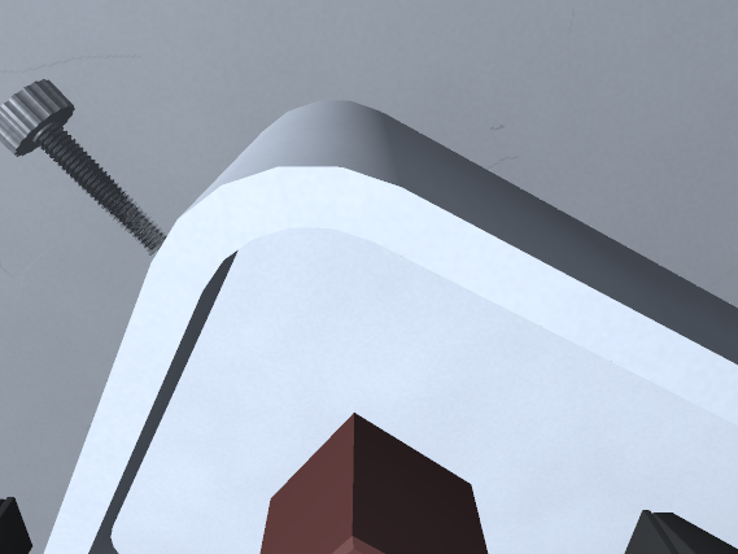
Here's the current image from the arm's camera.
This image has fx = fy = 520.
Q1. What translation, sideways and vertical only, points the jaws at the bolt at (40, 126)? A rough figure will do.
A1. Aiming the tool tip at the bolt at (40, 126) without moving forward requires 4 centimeters to the left and 6 centimeters up.

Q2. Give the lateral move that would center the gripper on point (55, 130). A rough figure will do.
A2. To be in line with point (55, 130), the fingertips should slide 4 centimeters to the left.

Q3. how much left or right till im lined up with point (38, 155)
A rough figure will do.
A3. The side offset from the fingertips to point (38, 155) works out to 5 centimeters to the left.

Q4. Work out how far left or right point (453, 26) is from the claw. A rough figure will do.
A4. The off-center distance of point (453, 26) from the gripper centerline is 2 centimeters to the right.

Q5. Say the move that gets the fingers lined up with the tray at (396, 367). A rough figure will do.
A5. Relative to where the gripper currently aims, the tray at (396, 367) lies 1 centimeter to the right and 2 centimeters up.

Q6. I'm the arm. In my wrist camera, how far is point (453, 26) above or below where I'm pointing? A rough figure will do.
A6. In the wrist view, the vertical jog that puts the tool tip in line with point (453, 26) is 8 centimeters up.

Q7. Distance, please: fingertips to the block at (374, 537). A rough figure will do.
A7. The block at (374, 537) sits 1 centimeter from the gripper's fingertips.

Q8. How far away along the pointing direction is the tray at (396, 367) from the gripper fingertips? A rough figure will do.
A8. Along the tool axis, the tray at (396, 367) sits beyond the tool tip by 2 centimeters.

